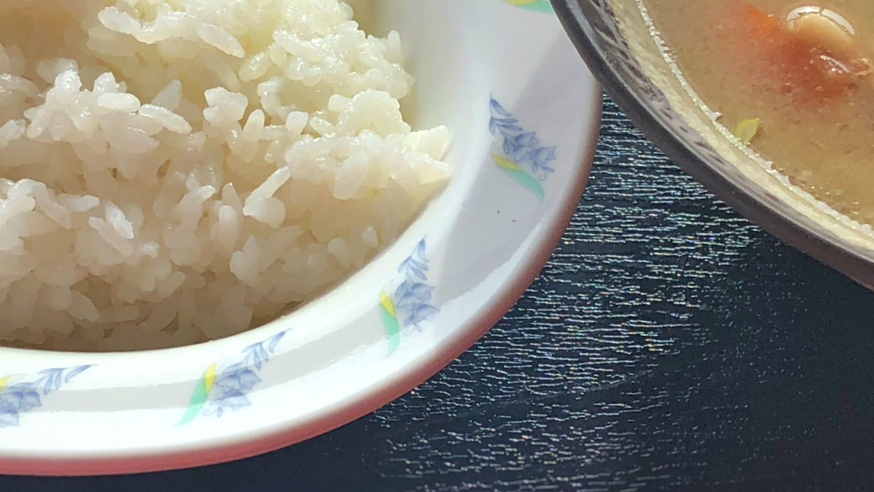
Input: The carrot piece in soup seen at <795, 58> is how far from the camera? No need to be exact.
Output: 15 inches, roughly.
